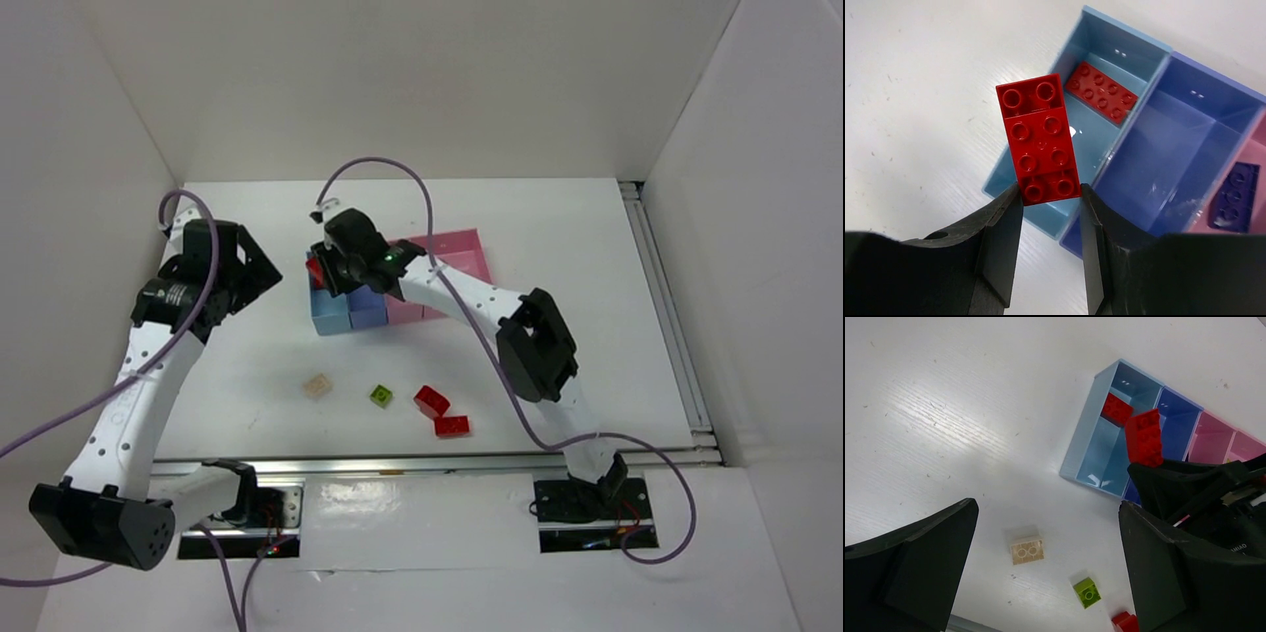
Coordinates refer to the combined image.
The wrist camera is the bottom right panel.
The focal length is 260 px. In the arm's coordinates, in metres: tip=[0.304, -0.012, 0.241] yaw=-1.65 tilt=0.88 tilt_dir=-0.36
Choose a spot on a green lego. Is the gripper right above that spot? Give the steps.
Green lego: pixel (1087, 590)
Spot straight below the gripper: (1001, 480)
Error right in the picture ≈ 0.130 m
Error up in the picture ≈ -0.176 m
Picture right, in the arm's axes = (cos(yaw), sin(yaw)) = (cos(-1.65), sin(-1.65)) = (-0.079, -0.997)
Picture up, in the arm's axes = (-sin(yaw), cos(yaw)) = (0.997, -0.079)
Move = error right · picture right + error up · picture up = 0.130 · (-0.079, -0.997) + (-0.176) · (0.997, -0.079) = (-0.186, -0.116) m
Target = tip + move = (0.304, -0.012) + (-0.186, -0.116) = (0.118, -0.128) m
Length of the move = √((-0.186)² + (-0.116)²) = 0.219 m
Lined up (within 0.02 m)? 0.219 ≥ 0.02, so no
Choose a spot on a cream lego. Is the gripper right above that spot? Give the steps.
Cream lego: pixel (1026, 548)
Spot straight below the gripper: (1001, 480)
Error right in the picture ≈ 0.033 m
Error up in the picture ≈ -0.097 m
Picture right, in the arm's axes = (cos(yaw), sin(yaw)) = (cos(-1.65), sin(-1.65)) = (-0.079, -0.997)
Picture up, in the arm's axes = (-sin(yaw), cos(yaw)) = (0.997, -0.079)
Move = error right · picture right + error up · picture up = 0.033 · (-0.079, -0.997) + (-0.097) · (0.997, -0.079) = (-0.099, -0.025) m
Target = tip + move = (0.304, -0.012) + (-0.099, -0.025) = (0.205, -0.037) m
Length of the move = √((-0.099)² + (-0.025)²) = 0.102 m
Lined up (within 0.02 m)? 0.102 ≥ 0.02, so no
